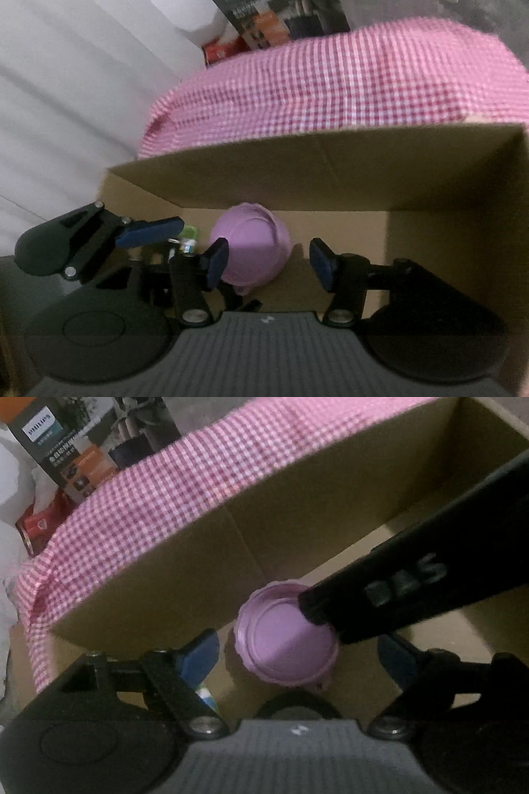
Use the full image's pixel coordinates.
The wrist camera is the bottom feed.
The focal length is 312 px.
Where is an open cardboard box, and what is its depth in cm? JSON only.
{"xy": [338, 510], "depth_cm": 20.1}
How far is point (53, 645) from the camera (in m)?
0.125
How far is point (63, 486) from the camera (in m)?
0.757
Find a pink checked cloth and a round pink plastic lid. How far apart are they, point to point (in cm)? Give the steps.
Pink checked cloth: pixel (221, 452), depth ≈ 30.7 cm
Round pink plastic lid: pixel (283, 644), depth ≈ 20.9 cm
Offset in the image plane ≈ 18.5 cm
Depth offset = 30.7 - 20.9 = 9.8 cm
Distance = √(offset in the image plane² + depth offset²) = √(18.5² + 9.8²) = 20.9 cm
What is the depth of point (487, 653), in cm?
19.4
